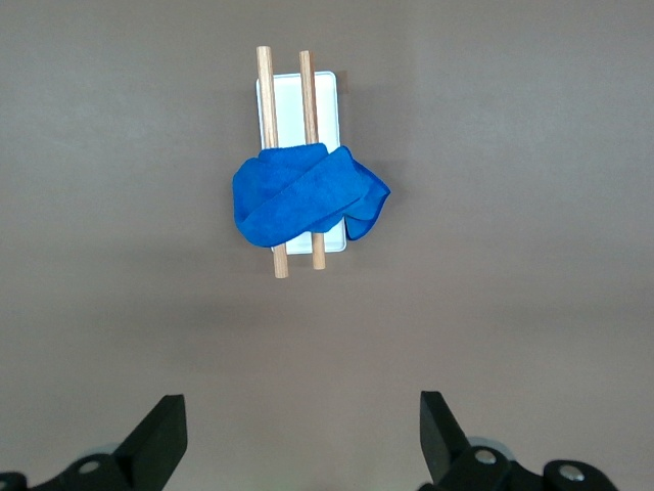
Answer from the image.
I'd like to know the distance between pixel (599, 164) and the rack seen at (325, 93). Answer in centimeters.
38.0

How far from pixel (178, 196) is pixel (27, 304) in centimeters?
29.2

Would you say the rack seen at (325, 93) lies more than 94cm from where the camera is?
No.

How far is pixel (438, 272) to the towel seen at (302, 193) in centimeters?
25.4

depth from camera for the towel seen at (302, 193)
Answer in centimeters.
41.3

